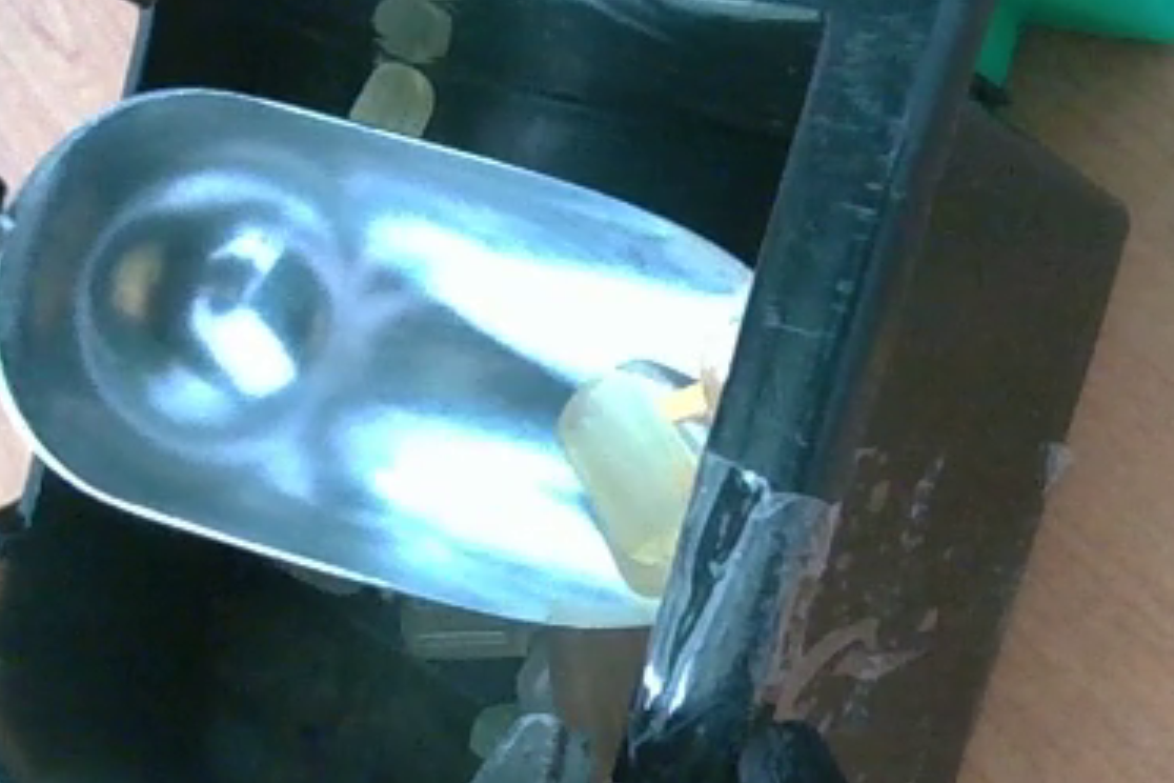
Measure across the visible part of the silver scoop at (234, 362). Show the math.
Actual size ≈ 5.7 cm
Endpoints: (188, 527), (305, 111)
Size in the image = √((305 - 188)² + (527 - 111)²) = 432 px
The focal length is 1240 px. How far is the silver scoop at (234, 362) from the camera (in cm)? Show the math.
Depth = focal length × actual size / size in the image = 1240 × 5.7 / 432 = 16.4 cm
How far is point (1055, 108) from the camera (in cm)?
15.7
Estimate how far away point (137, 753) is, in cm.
16.1
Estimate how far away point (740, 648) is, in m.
0.09
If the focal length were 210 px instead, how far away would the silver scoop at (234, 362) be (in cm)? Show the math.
Depth = focal length × actual size / size in the image = 210 × 5.7 / 432 = 2.8 cm
